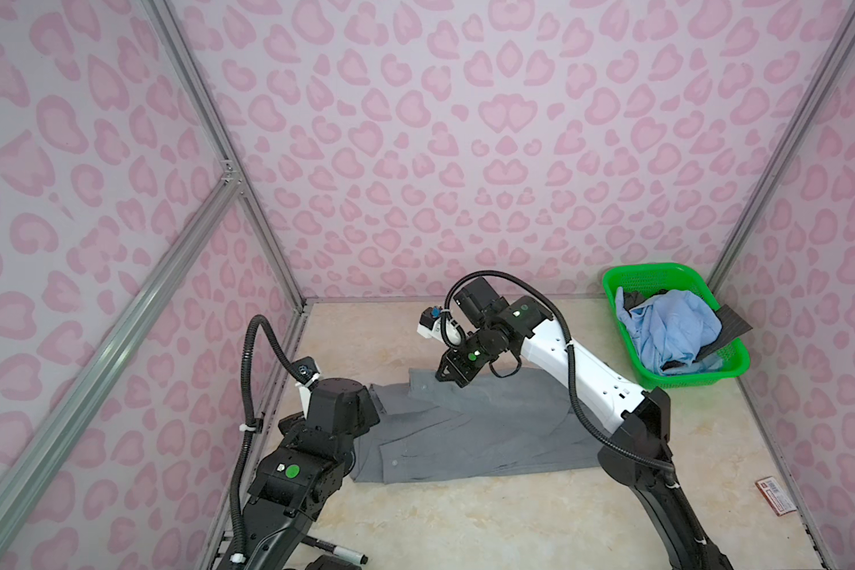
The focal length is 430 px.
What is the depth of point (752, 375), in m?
1.08
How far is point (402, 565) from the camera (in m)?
0.80
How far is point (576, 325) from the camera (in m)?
1.18
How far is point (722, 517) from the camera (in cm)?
84.7
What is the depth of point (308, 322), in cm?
119.7
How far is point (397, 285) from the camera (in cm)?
123.1
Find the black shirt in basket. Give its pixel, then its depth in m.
(732, 326), 1.009 m
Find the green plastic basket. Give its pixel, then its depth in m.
(643, 276), 1.184 m
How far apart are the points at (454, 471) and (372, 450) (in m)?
0.18
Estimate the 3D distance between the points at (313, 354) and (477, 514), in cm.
59.0
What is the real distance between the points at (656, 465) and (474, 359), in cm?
32.9
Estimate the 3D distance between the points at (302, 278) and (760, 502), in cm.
122.1
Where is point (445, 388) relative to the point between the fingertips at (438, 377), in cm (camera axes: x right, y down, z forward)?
1.3, 2.4, 2.1
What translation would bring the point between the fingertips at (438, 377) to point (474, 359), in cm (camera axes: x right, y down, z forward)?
7.3, -4.0, -9.4
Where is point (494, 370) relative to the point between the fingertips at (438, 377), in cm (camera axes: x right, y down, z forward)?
10.8, -2.0, -7.5
